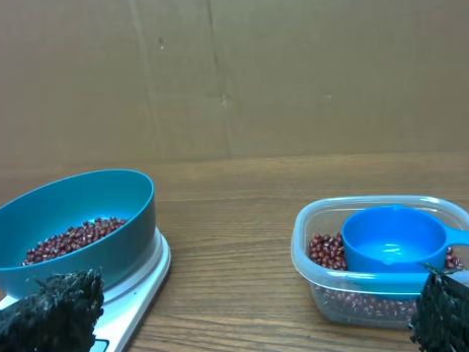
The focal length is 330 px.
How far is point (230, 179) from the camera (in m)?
0.574
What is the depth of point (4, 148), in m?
0.730
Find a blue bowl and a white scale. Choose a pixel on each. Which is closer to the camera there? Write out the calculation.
Blue bowl: pixel (109, 193), depth: about 39.2 cm
White scale: pixel (130, 295), depth: about 31.5 cm
Compare the depths: 31.5 < 39.2
Closer: white scale
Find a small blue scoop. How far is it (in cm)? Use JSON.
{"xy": [398, 238], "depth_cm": 32.1}
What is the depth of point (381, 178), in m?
0.521
